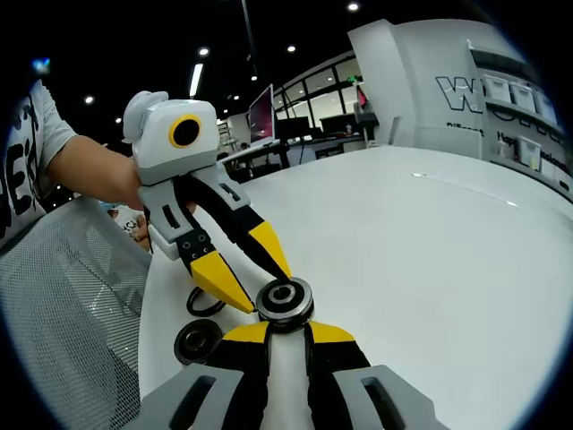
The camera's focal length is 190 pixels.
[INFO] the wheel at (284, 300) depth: 124 mm
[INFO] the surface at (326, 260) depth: 188 mm
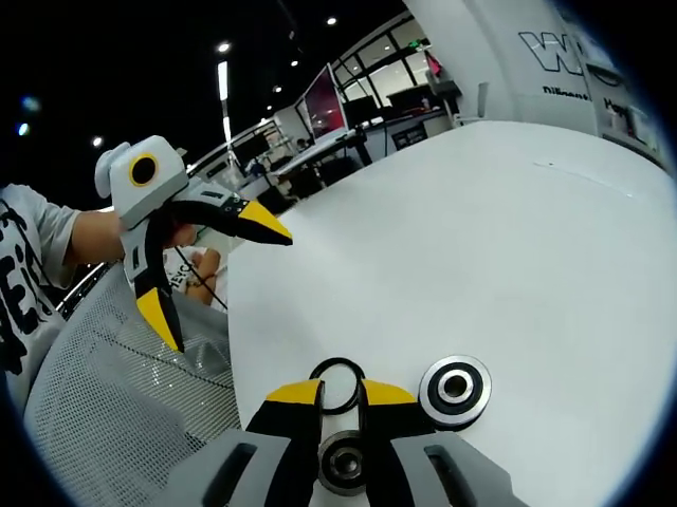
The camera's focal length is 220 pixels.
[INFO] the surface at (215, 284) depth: 778 mm
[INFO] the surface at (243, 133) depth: 3644 mm
